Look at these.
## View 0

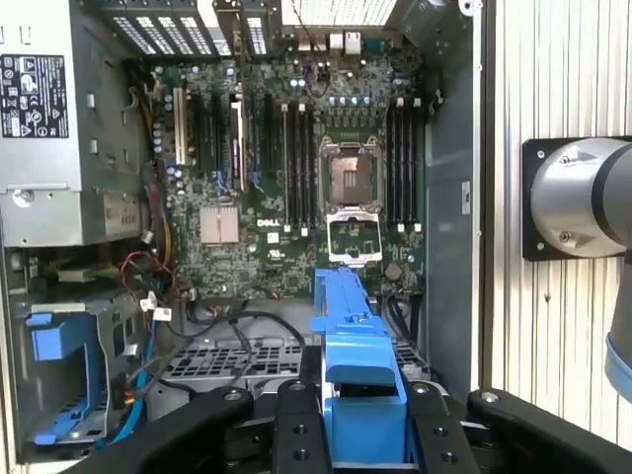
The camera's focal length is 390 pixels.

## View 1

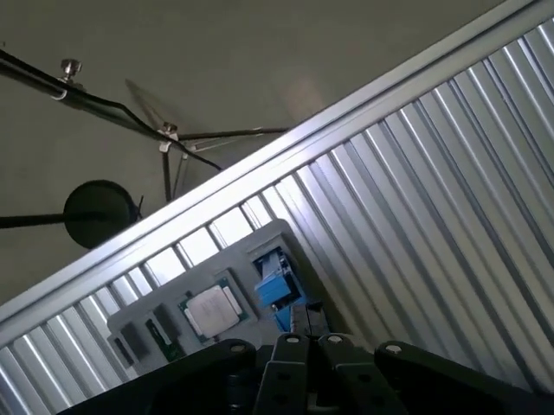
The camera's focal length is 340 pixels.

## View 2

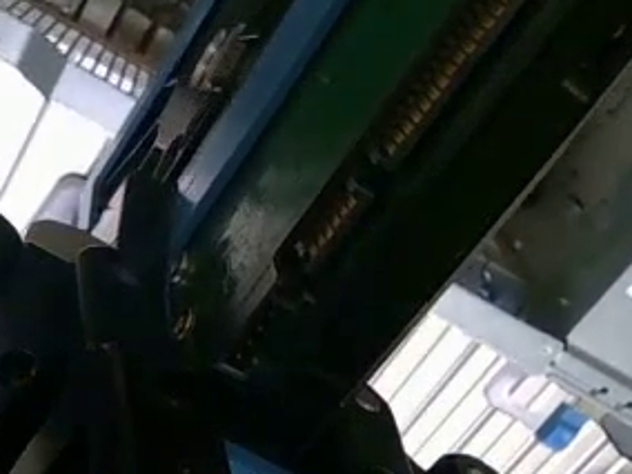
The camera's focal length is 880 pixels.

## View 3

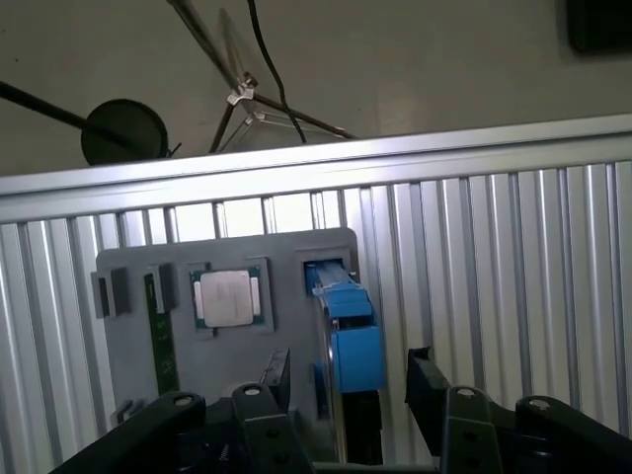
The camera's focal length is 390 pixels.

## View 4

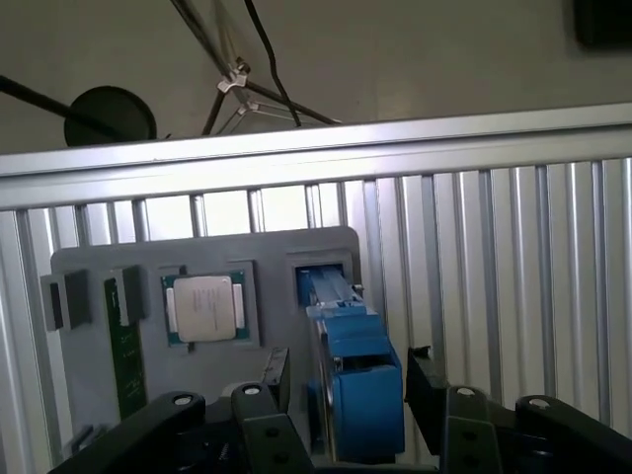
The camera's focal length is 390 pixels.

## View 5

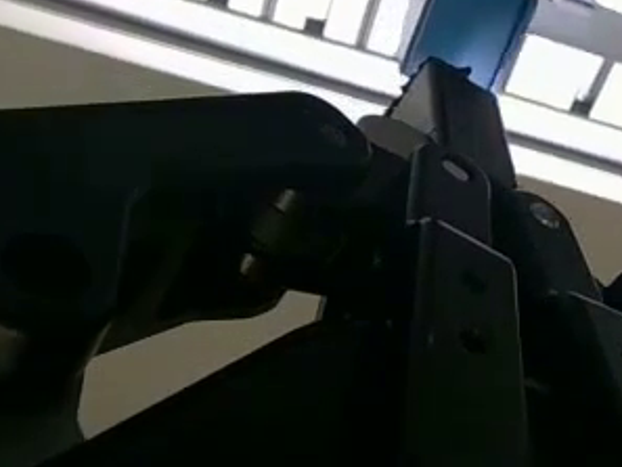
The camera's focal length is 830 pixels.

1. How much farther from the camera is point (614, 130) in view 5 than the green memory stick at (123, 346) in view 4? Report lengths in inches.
4.0 inches
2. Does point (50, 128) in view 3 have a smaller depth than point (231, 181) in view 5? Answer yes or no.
no
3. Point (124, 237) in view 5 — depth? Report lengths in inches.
roughly 3.2 inches
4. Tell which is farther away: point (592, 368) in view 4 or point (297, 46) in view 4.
point (297, 46) in view 4
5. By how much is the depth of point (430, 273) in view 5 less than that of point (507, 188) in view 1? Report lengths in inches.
9.9 inches
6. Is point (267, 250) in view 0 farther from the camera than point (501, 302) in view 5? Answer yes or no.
yes
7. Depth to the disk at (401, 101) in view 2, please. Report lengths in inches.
roughly 4.1 inches
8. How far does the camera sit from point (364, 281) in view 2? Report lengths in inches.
roughly 4.2 inches
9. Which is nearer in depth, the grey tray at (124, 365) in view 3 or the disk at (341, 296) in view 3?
the disk
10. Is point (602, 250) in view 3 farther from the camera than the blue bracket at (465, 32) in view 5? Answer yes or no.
yes
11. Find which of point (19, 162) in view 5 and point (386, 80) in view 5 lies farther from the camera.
point (386, 80) in view 5
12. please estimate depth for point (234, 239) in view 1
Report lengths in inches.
roughly 13.4 inches
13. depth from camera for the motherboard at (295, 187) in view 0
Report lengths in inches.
roughly 18.2 inches
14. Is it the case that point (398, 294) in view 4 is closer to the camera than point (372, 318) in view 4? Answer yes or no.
no
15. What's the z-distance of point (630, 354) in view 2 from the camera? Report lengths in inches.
roughly 14.7 inches
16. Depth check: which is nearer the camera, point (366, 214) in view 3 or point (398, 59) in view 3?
point (366, 214) in view 3
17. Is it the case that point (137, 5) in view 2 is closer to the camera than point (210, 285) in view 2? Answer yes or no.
no
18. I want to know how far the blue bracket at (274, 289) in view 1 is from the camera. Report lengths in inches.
roughly 7.0 inches
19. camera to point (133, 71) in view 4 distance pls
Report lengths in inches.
roughly 41.0 inches
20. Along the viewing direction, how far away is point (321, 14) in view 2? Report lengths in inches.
roughly 4.8 inches
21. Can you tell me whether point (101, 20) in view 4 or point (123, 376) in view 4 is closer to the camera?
point (123, 376) in view 4
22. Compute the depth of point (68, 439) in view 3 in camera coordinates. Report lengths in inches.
roughly 12.6 inches
